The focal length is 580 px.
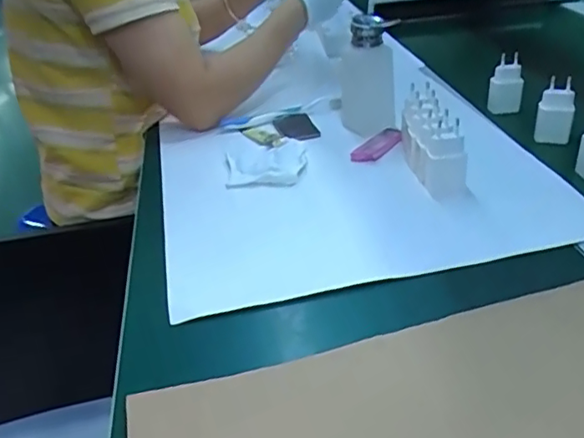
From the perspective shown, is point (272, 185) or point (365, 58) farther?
point (365, 58)

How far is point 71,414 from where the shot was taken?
913 mm

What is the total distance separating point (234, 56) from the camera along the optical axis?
815mm

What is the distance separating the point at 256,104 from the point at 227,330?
1.574 feet

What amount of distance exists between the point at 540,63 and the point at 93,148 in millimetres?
618

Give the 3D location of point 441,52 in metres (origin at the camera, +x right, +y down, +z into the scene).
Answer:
(0.362, -0.404, 1.399)

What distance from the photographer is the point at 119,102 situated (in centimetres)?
79.0

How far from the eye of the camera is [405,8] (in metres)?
1.281

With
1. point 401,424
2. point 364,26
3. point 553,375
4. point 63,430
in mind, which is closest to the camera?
point 401,424

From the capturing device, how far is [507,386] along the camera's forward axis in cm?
61.4

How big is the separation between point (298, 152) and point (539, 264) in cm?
29.0

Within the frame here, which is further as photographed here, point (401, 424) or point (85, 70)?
point (85, 70)

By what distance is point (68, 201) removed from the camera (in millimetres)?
862

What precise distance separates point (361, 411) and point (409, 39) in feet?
3.561

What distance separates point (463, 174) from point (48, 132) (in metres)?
0.539

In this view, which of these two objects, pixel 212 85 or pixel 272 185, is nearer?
pixel 272 185

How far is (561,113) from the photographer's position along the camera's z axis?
0.705 metres

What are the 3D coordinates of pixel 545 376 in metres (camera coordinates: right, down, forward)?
(0.268, 0.167, 0.610)

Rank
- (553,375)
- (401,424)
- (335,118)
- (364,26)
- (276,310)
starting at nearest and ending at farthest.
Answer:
1. (401,424)
2. (276,310)
3. (553,375)
4. (364,26)
5. (335,118)

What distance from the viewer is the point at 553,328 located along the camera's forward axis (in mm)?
582

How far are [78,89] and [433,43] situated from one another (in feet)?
2.966

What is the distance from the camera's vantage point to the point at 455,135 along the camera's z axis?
0.592m

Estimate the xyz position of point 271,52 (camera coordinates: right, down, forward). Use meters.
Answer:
(-0.032, -0.256, 0.891)
